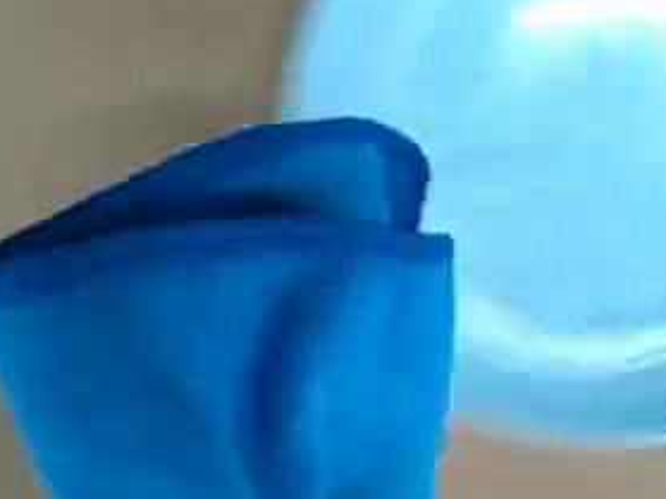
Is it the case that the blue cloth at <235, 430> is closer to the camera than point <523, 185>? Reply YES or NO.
YES

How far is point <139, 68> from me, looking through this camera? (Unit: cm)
About 30 centimetres from the camera.

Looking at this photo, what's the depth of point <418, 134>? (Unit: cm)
That's 29 centimetres.

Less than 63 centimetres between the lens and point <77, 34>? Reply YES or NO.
YES

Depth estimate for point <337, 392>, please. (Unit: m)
It's roughly 0.14 metres from the lens.

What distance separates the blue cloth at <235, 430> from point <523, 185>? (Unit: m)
About 0.18 metres, straight-line.

